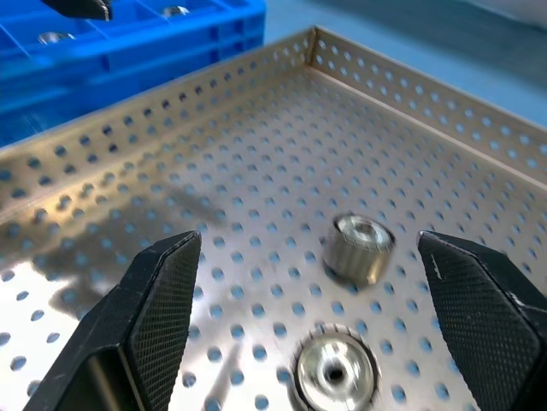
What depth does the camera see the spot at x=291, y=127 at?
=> Around 0.28 m.
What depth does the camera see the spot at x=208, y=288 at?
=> Around 0.18 m.
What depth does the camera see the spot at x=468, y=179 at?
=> Around 0.26 m.
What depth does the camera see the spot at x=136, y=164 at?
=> Around 0.23 m.
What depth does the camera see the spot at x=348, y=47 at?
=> Around 0.31 m.
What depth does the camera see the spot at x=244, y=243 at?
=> Around 0.20 m.
